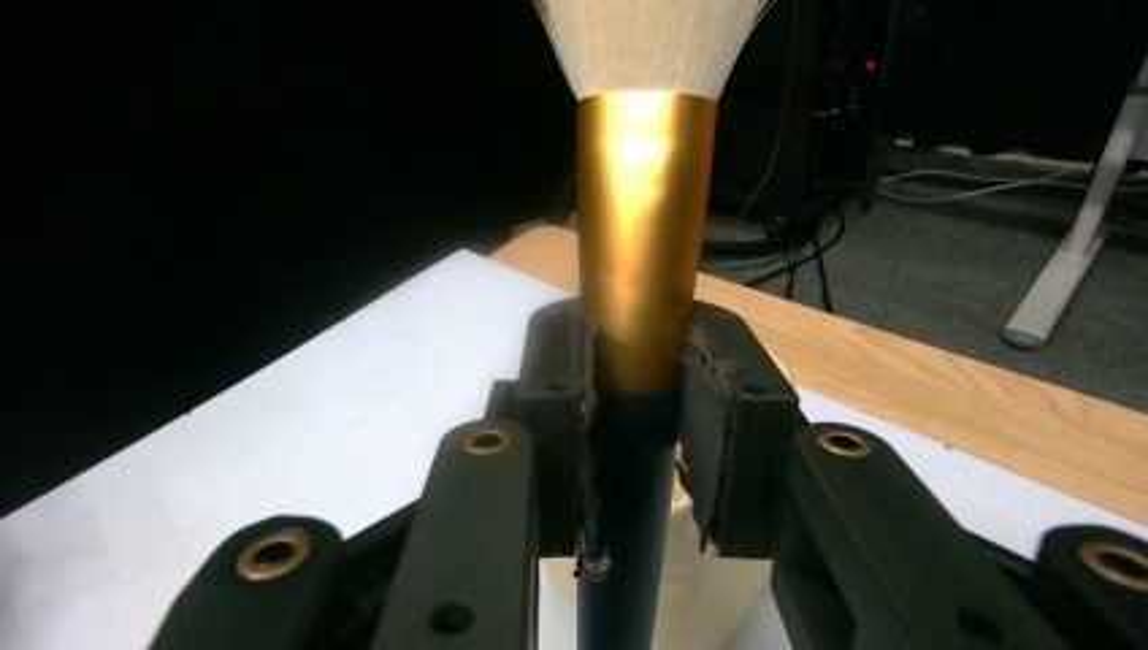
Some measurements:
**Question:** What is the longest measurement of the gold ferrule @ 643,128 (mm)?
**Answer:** Around 44 mm, longest side.

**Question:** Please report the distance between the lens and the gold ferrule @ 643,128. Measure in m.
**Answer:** Depth: 0.081 m.

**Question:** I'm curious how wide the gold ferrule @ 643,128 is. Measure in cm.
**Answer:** 1.8 cm wide.

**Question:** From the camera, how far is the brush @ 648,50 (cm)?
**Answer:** 7.8 cm, roughly.

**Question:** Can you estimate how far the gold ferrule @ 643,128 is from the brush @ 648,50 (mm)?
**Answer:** My estimate is 10 mm.

